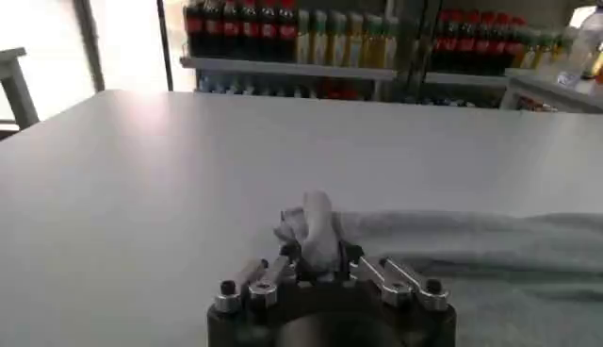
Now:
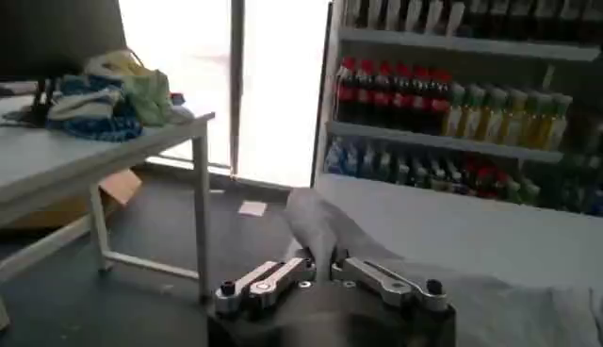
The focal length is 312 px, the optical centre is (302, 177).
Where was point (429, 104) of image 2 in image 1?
[278, 31]
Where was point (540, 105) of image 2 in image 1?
[374, 27]
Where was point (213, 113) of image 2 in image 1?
[21, 48]
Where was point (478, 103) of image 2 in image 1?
[322, 28]
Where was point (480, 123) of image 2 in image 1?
[326, 48]
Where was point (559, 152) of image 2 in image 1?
[393, 70]
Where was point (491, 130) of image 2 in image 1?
[337, 54]
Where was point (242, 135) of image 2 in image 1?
[109, 86]
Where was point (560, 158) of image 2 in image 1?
[394, 76]
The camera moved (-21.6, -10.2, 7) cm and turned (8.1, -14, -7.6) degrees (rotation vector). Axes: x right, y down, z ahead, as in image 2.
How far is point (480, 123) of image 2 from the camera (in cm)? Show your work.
Match in image 1: (326, 48)
Lens distortion: small
Corrected for the turn = (326, 48) rotated by (-8.1, 14, 7.6) degrees = (417, 101)
Disparity in x = 417 - 480 = -63 px
Pixels from centre = 417 - 302 = 115 px
Depth = (focal length * move right - pixels from centre * move ahead) / disparity = (312 * (-21.6) - 115 * 7) / (-63) = (-6739.2 - 805) / (-63) = -7544.2 / (-63) = 119.7 cm
